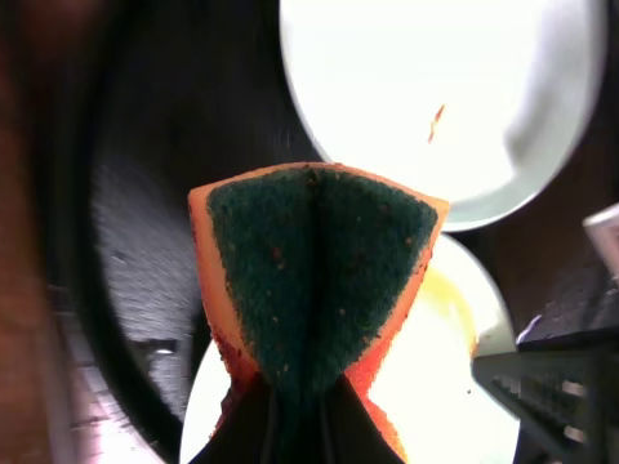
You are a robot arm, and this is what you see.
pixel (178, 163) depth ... 183mm
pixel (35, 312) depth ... 167mm
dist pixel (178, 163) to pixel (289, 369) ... 134mm
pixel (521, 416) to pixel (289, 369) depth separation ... 138mm
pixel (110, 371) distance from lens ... 179mm
